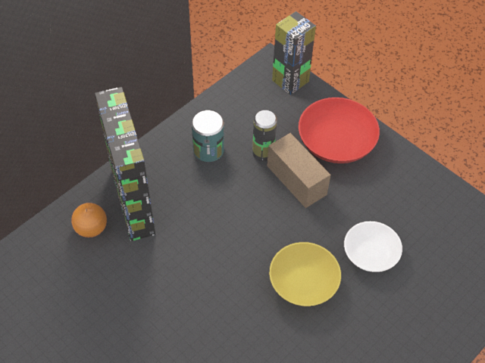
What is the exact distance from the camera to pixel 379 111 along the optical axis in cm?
289.5

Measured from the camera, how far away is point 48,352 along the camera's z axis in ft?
5.14

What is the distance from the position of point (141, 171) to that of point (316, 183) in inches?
16.19

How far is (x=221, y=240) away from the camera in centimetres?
172.0

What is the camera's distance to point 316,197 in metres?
1.76

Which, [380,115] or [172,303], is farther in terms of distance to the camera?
[380,115]

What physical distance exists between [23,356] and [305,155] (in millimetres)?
740

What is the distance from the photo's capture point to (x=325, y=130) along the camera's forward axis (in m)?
1.90

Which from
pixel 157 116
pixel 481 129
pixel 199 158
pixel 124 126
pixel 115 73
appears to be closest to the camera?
pixel 124 126

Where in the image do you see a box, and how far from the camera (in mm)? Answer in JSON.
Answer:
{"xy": [126, 162], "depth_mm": 1491}

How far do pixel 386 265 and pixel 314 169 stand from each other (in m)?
0.27

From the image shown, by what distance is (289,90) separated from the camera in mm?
1956

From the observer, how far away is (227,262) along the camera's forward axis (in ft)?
5.54

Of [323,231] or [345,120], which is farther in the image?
[345,120]

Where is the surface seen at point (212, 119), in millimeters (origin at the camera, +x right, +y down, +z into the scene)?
(-69, -142, 1774)

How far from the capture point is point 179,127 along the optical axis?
1901mm

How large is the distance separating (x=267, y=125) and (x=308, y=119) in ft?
0.59

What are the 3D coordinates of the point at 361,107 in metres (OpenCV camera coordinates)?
(0.290, -0.181, 1.879)
